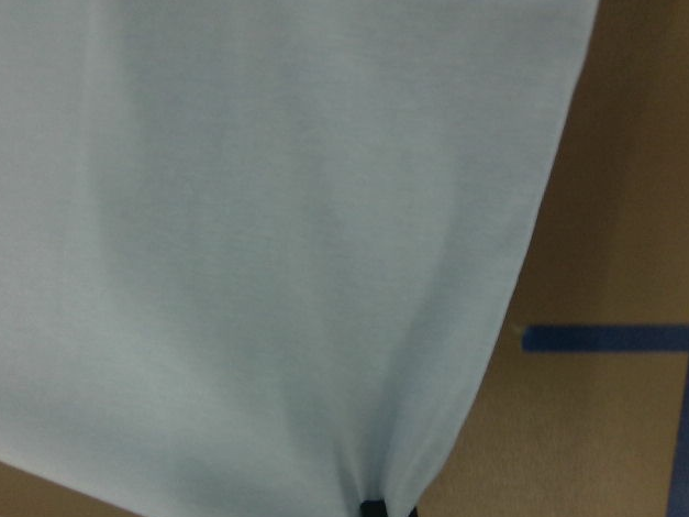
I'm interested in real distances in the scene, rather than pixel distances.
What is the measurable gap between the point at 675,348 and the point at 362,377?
0.10m

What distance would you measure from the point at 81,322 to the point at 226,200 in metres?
0.07

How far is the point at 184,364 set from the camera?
175mm

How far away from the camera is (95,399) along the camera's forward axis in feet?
0.60

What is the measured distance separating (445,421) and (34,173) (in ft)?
0.52

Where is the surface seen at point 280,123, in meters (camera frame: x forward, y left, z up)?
(0.156, 0.020, 0.041)

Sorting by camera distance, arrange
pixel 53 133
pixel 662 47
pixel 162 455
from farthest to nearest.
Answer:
pixel 162 455
pixel 53 133
pixel 662 47

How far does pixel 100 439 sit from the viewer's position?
0.19m

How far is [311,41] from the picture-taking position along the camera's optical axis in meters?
0.15

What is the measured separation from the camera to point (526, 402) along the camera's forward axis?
0.17m

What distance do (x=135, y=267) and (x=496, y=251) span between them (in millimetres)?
118

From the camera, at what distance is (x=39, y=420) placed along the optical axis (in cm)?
19.0

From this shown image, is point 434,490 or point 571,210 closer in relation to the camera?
point 571,210

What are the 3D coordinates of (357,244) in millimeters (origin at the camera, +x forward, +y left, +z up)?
(161, -4, 4)

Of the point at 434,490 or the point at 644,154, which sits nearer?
the point at 644,154

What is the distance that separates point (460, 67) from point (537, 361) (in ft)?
0.32

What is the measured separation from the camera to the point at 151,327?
174 mm

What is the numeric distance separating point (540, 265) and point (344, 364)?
0.07m

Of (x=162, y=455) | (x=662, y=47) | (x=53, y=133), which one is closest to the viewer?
(x=662, y=47)

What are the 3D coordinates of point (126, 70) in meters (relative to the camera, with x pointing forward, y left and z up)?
(0.155, 0.066, 0.057)

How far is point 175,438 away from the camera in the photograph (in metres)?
0.18

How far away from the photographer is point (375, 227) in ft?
0.52
